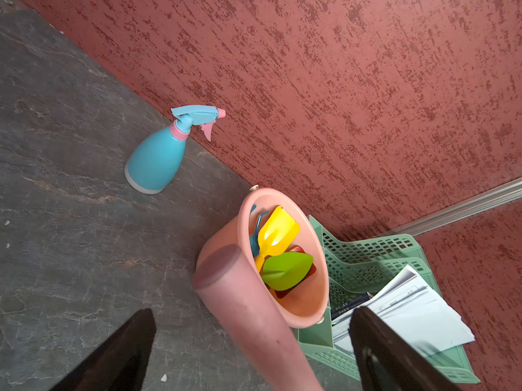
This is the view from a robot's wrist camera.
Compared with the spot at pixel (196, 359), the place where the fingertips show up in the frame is higher.
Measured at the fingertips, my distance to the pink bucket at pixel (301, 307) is 31.3 centimetres.
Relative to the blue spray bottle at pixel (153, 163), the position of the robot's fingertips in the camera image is lower.
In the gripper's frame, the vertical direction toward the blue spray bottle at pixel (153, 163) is down.
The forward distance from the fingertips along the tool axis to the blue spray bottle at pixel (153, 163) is 30.1 centimetres.
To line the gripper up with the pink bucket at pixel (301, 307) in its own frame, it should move 8.3 centimetres to the right and 23.8 centimetres down.
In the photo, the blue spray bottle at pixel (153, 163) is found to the left of the gripper.
